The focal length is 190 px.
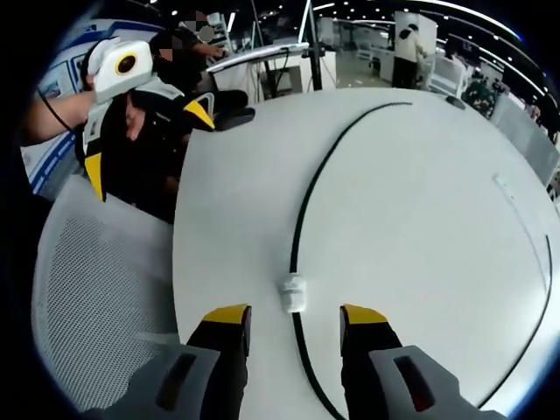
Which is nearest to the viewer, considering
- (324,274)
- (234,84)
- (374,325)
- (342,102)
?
(374,325)

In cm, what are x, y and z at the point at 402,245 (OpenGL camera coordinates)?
(11.8, -2.9, -16.4)

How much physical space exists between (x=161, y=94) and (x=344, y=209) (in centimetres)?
26.3

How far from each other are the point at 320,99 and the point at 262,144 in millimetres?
235

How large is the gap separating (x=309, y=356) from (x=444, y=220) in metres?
0.213

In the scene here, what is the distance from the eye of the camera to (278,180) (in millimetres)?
237

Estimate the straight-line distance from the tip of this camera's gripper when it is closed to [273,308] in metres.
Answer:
0.034

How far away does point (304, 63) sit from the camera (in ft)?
4.242

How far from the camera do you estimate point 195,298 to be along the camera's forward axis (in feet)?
0.523

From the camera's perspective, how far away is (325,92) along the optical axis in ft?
1.393

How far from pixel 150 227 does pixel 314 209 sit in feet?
0.813

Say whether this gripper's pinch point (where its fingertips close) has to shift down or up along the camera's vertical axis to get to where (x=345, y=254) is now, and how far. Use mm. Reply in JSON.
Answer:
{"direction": "up", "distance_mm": 27}

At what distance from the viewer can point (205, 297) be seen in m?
0.160

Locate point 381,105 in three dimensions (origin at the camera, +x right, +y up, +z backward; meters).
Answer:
(0.230, 0.279, -0.356)

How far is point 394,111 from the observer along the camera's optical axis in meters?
0.337

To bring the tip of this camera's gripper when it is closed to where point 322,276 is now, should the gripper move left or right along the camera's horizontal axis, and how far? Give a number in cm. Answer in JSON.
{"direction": "right", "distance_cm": 2.7}

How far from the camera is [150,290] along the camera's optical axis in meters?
0.181

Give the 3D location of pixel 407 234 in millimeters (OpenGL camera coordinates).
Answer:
(128, -18, -170)

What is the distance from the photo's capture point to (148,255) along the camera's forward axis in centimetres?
20.7

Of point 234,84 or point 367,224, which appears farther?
point 234,84

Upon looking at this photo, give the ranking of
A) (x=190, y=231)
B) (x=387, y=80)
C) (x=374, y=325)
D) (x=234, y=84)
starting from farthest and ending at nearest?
1. (x=387, y=80)
2. (x=234, y=84)
3. (x=190, y=231)
4. (x=374, y=325)

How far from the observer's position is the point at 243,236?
0.195 m

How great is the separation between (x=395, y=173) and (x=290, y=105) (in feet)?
0.981

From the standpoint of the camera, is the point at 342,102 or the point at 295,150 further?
the point at 342,102

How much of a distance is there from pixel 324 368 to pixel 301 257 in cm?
10.7

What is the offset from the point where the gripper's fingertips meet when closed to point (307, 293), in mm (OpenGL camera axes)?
(13, -5, -28)

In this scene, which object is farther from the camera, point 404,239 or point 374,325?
point 404,239
